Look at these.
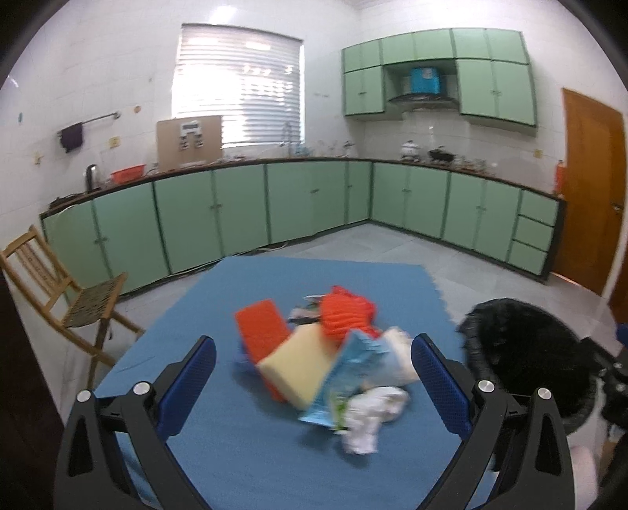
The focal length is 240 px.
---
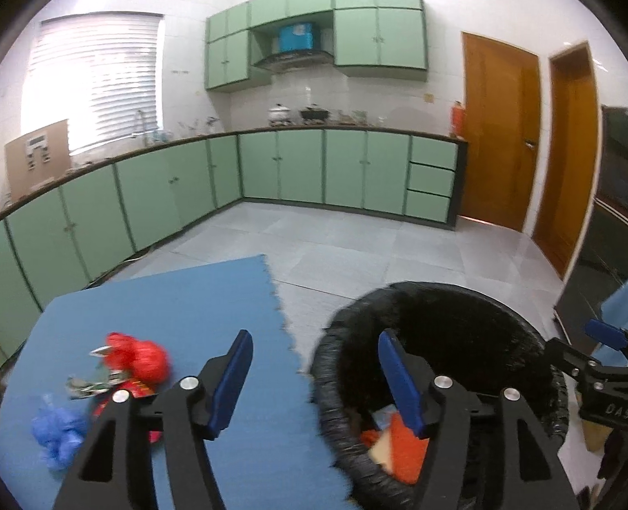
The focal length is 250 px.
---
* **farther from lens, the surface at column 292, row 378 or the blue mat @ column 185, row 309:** The blue mat @ column 185, row 309
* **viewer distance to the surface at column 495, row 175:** 176.1 centimeters
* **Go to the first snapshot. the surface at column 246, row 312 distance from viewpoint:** 27.8 centimeters
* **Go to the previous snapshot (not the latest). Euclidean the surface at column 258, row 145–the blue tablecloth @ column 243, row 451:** 224.2 centimeters
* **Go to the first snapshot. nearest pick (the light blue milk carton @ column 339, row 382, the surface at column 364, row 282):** The light blue milk carton @ column 339, row 382
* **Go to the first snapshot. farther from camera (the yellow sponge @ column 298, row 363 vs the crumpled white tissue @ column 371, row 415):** The yellow sponge
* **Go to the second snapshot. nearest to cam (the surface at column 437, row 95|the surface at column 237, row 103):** The surface at column 437, row 95
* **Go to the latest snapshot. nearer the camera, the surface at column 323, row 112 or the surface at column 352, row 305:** The surface at column 352, row 305
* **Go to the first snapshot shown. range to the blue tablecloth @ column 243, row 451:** 18.7 centimeters
